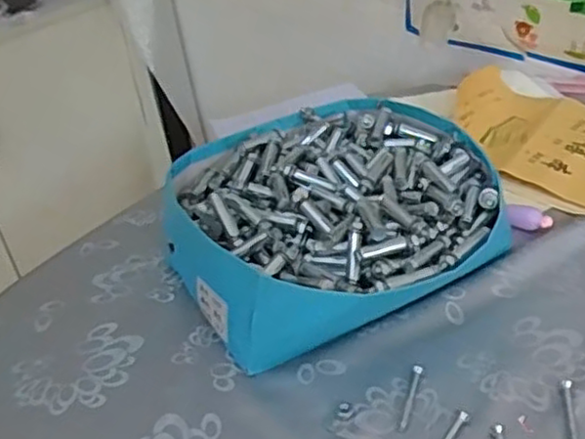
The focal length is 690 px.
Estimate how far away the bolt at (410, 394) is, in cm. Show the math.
Endpoints: (418, 364), (402, 431)
Real span ~ 5.1 cm
Span in the image = sqrt((418 - 402)**2 + (431 - 364)**2) = 69 px
Depth = focal length * real span / span in the image = 690 * 5.1 / 69 = 51.0 cm
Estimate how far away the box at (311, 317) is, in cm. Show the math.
Endpoints: (182, 282), (477, 144)
Real span ~ 30.0 cm
Span in the image = sqrt((477 - 182)**2 + (282 - 144)**2) = 326 px
Depth = focal length * real span / span in the image = 690 * 30.0 / 326 = 63.5 cm
